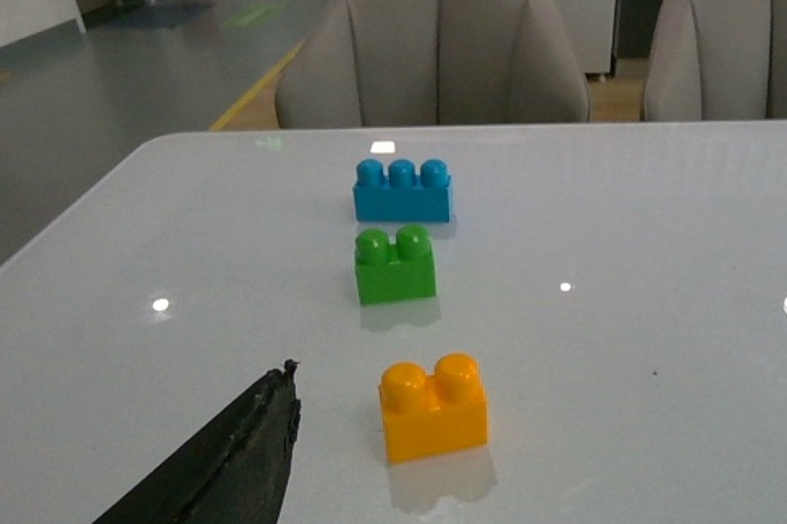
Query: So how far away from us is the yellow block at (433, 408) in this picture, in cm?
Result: 38.2 centimetres
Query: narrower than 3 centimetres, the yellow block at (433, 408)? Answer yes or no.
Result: no
